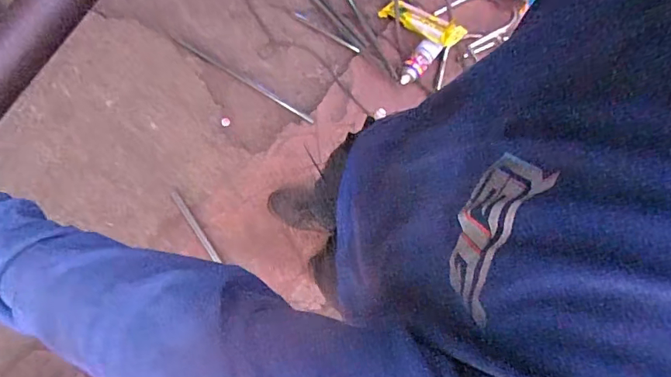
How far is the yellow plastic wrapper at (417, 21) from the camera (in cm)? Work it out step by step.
Opposite edges: (383, 6), (461, 40)
Physical span ≈ 25.0 cm
Span in pixels = √((461 − 383)² + (40 − 6)²) = 85 px
Focal length ≈ 480 px
Distance = focal length × physical span ÷ span in pixels = 480 × 25.0 ÷ 85 = 141.2 cm
